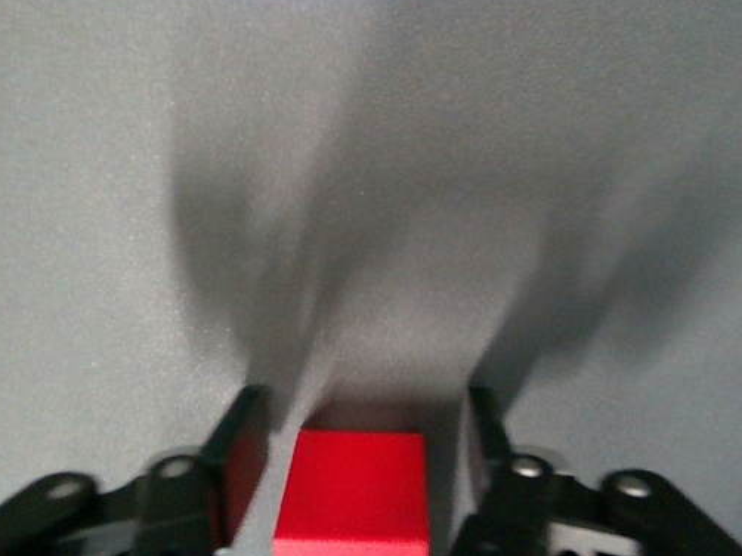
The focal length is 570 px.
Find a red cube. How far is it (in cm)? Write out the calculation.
Location: (358, 503)
Edges: (283, 502), (427, 502)
Size in pixels = 427 − 283 = 144 px
Actual size ≈ 3.2 cm
Depth = focal length × actual size ÷ size in pixels = 570 × 3.2 ÷ 144 = 12.7 cm
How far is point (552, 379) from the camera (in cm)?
14.7
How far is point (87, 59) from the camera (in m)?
0.119
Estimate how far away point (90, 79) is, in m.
0.120
